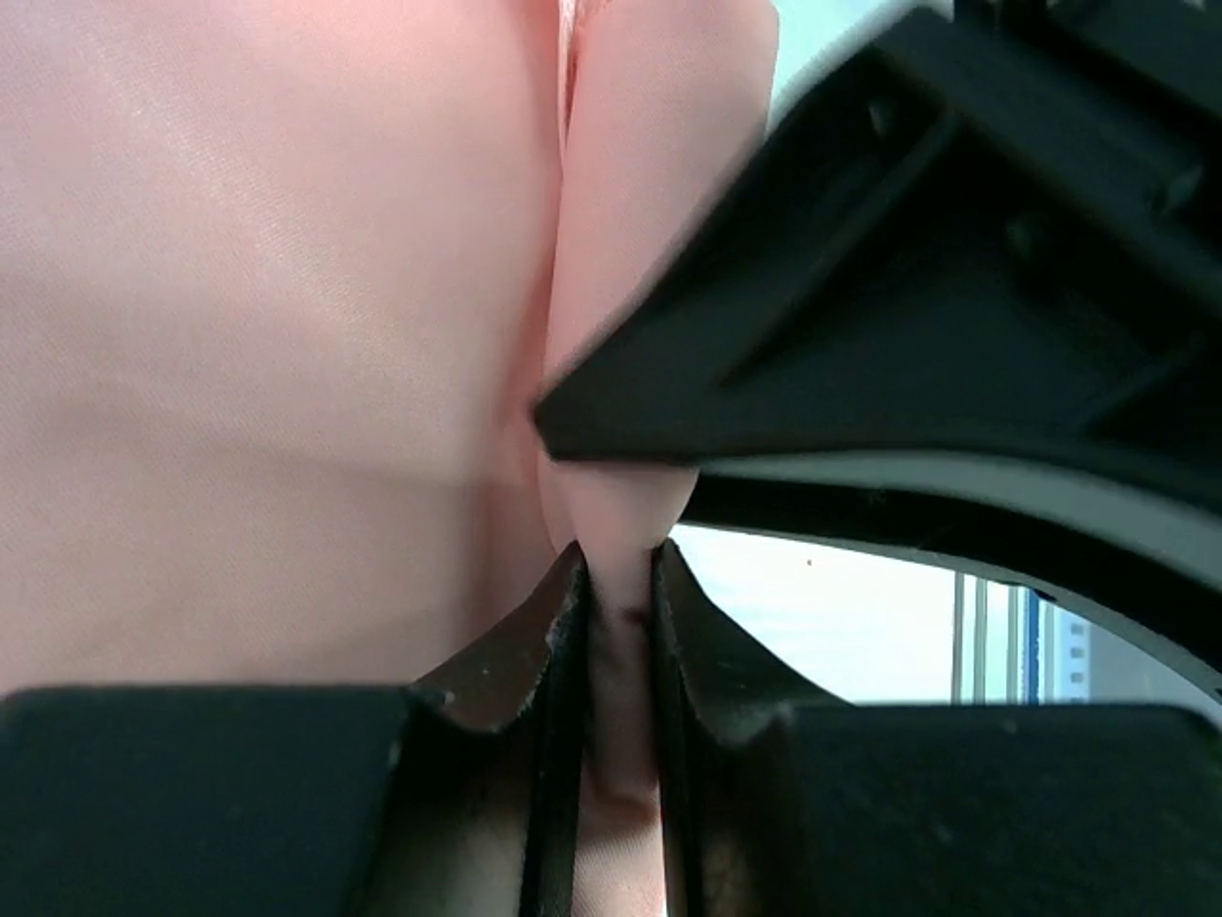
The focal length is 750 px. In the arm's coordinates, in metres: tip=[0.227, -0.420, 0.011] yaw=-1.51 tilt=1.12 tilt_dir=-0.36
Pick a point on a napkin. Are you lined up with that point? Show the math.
Napkin: pixel (623, 631)
Where the gripper would land if lowered vertically: (588, 554)
Offset right in the image ≈ -0.010 m (measured parallel to the ground, though from here the point appears right of the landing spot)
Offset up in the image ≈ -0.012 m
Image right, in the arm's axes = (cos(yaw), sin(yaw)) = (cos(-1.51), sin(-1.51)) = (0.061, -0.998)
Image up, in the arm's axes = (-sin(yaw), cos(yaw)) = (0.998, 0.061)
Move = offset right × image right + offset up × image up = -0.010 × (0.061, -0.998) + (-0.012) × (0.998, 0.061) = (-0.013, 0.009) m
New position = tip + move = (0.227, -0.420) + (-0.013, 0.009) = (0.214, -0.411) m
Length of the move = √((-0.013)² + 0.009²) = 0.016 m
Lined up (within 0.02 m)? 0.016 < 0.02, so yes
